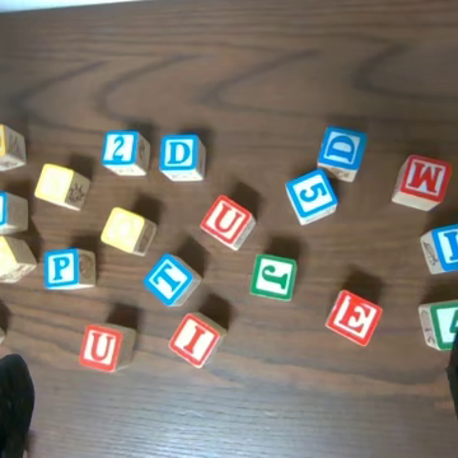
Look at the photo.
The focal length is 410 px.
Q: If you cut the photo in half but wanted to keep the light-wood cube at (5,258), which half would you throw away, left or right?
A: right
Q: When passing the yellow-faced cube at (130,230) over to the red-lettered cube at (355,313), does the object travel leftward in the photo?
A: no
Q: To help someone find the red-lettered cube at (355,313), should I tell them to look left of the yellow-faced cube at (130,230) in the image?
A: no
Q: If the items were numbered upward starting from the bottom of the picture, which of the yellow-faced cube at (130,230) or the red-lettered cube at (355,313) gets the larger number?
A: the yellow-faced cube
